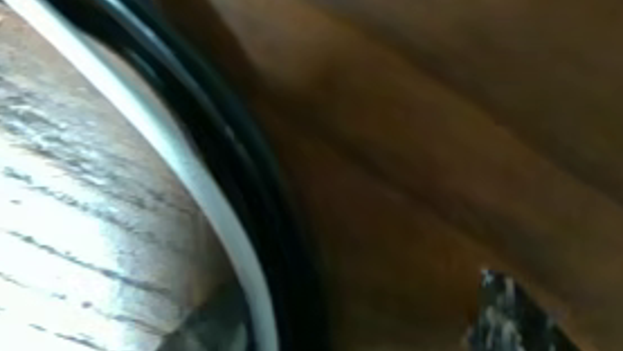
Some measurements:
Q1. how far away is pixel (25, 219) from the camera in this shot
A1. ~3.8 in

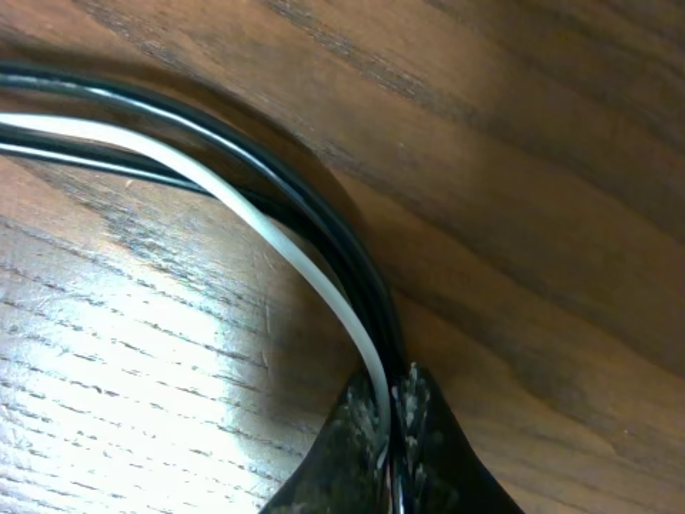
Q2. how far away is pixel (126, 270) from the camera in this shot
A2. ~3.7 in

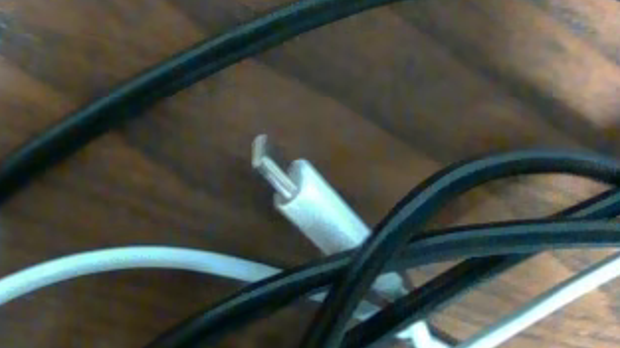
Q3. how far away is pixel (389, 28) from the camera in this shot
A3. ~3.8 in

